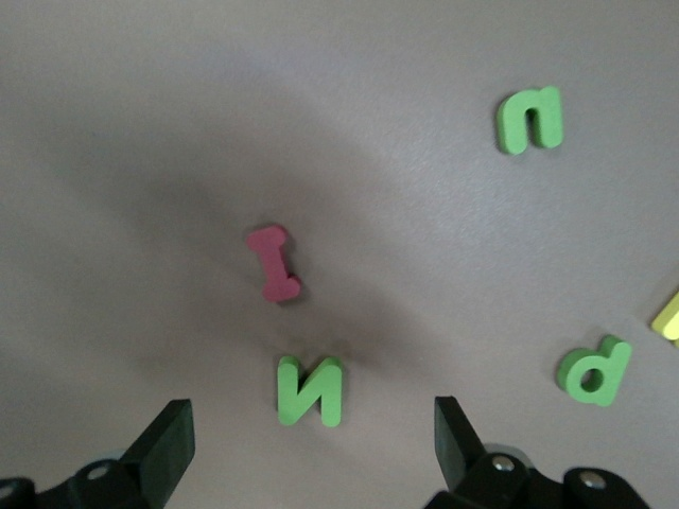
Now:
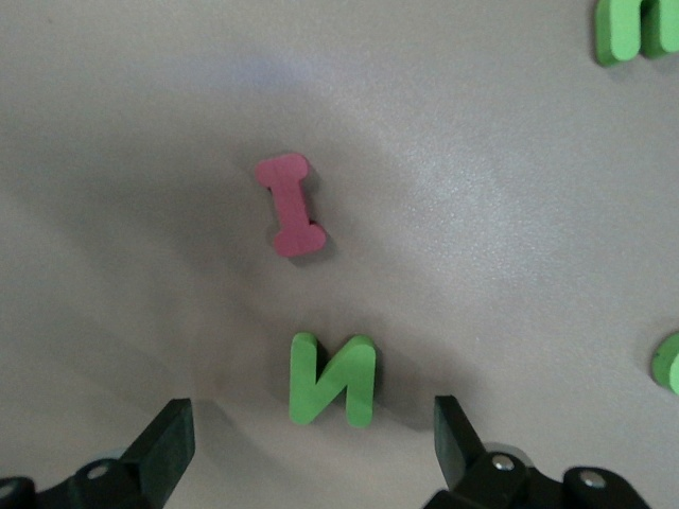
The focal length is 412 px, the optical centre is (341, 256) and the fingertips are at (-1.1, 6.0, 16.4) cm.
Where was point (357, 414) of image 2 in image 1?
[329, 416]
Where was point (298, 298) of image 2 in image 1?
[281, 331]
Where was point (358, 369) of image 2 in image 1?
[329, 383]
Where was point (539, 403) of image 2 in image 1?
[472, 405]
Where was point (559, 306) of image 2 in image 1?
[484, 333]
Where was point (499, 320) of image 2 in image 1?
[438, 343]
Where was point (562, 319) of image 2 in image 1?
[486, 343]
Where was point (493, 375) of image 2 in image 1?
[436, 385]
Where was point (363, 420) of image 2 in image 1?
[334, 420]
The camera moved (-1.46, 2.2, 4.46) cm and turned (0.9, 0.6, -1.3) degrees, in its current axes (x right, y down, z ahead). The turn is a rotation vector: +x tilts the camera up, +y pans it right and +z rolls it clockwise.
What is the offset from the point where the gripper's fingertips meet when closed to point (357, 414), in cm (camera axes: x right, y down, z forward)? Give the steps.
Same point in image 1: (329, 416)
Lens distortion: small
Without the rotation = (329, 416) rotated by (-0.9, -0.6, 1.3) degrees = (321, 423)
Parallax in x = 321 - 357 = -36 px
Pixels from centre = 321 - 341 = -20 px
Depth = (focal length * move right - pixels from centre * move ahead) / parallax = (412 * (-1.46) - (-20) * 4.46) / (-36) = (-601.52 - (-89.2)) / (-36) = -512.32 / (-36) = 14.2 cm
Right of the camera = (x - centre x) * depth / focal length = (357 - 341) * 14.2 / 412 = 0.6 cm
Down from the camera = (y - centre y) * depth / focal length = (414 - 256) * 14.2 / 412 = 5.4 cm
Offset = (right, down, depth) - fingertips = (0.6, 5.4, 14.2) - (-1.1, 6.0, 16.4) = (1.7, -0.6, -2.2) cm
Between the fingers? yes
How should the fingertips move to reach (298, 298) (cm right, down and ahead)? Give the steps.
Same point in image 1: (281, 331)
Lens distortion: small
Without the rotation = (281, 331) rotated by (-0.9, -0.6, 1.3) degrees = (275, 336)
Parallax in y = 336 - 298 = 38 px
Pixels from centre = 336 - 256 = 80 px
Depth = (focal length * move down - pixels from centre * move ahead) / parallax = (412 * 2.2 - 80 * 4.46) / 38 = (906.4 - 356.8) / 38 = 549.6 / 38 = 14.5 cm
Right of the camera = (x - centre x) * depth / focal length = (298 - 341) * 14.5 / 412 = -1.5 cm
Down from the camera = (y - centre y) * depth / focal length = (298 - 256) * 14.5 / 412 = 1.5 cm
Offset = (right, down, depth) - fingertips = (-1.5, 1.5, 14.5) - (-1.1, 6.0, 16.4) = (-0.4, -4.5, -1.9) cm
Between the fingers? no
